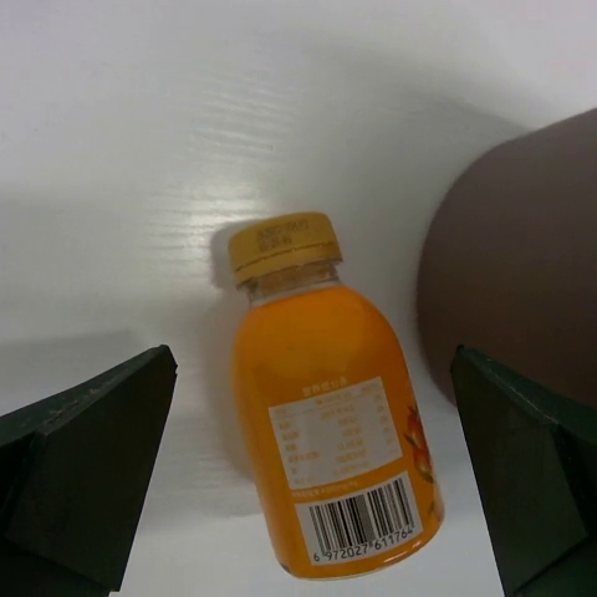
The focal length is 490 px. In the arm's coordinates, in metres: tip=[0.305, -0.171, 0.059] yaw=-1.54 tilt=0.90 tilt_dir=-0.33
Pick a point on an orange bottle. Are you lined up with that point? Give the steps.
Orange bottle: pixel (330, 417)
Where the gripper would land, going straight down: (310, 359)
Error right in the picture ≈ 0.003 m
Error up in the picture ≈ -0.017 m
Picture right, in the arm's axes = (cos(yaw), sin(yaw)) = (cos(-1.54), sin(-1.54)) = (0.031, -1.000)
Picture up, in the arm's axes = (-sin(yaw), cos(yaw)) = (1.000, 0.031)
Move = error right × picture right + error up × picture up = 0.003 × (0.031, -1.000) + (-0.017) × (1.000, 0.031) = (-0.017, -0.004) m
Goal = tip + move = (0.305, -0.171) + (-0.017, -0.004) = (0.288, -0.175) m
Length of the move = √((-0.017)² + (-0.004)²) = 0.017 m
Lined up (within 0.02 m)? 0.017 < 0.02, so yes
